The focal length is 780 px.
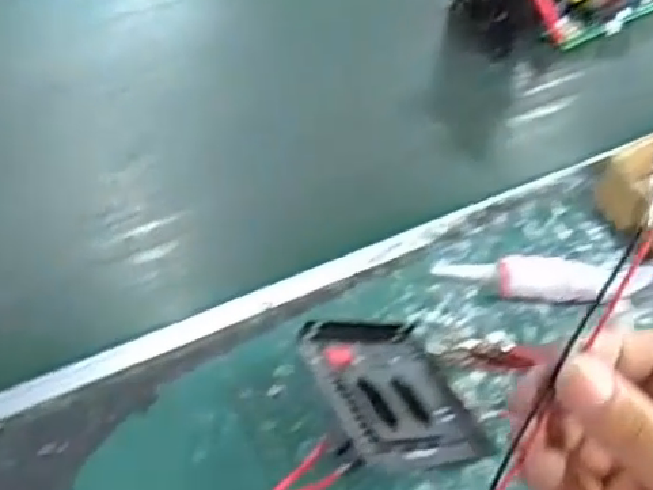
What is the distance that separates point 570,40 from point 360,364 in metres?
0.41

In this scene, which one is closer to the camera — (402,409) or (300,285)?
(402,409)

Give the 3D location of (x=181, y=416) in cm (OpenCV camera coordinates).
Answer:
(-8.2, 9.7, 43.7)

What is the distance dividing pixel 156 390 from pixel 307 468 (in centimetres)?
10.7

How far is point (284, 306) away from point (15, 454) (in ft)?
0.58

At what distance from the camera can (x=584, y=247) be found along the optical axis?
0.52 meters

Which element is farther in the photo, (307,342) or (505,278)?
(505,278)

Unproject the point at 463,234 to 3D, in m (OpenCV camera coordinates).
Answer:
(0.092, -0.007, 0.527)

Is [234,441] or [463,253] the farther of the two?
[463,253]

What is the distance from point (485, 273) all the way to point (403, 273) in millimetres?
52

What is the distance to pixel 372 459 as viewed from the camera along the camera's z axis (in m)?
0.36

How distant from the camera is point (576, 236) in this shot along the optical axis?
52.4cm

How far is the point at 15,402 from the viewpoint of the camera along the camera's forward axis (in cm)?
44.0

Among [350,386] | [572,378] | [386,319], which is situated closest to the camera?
[572,378]

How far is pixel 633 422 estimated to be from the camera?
0.23m

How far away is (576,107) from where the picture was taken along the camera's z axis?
776 mm

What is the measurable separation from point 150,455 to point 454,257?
0.743 ft

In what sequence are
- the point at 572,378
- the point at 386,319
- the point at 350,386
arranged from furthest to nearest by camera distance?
the point at 386,319, the point at 350,386, the point at 572,378

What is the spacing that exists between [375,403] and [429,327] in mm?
93

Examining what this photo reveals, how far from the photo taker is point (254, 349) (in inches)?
17.91

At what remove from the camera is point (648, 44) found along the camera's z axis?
2.297ft

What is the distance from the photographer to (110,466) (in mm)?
418

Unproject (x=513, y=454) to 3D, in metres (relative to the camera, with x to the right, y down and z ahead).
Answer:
(0.059, 0.066, 0.245)
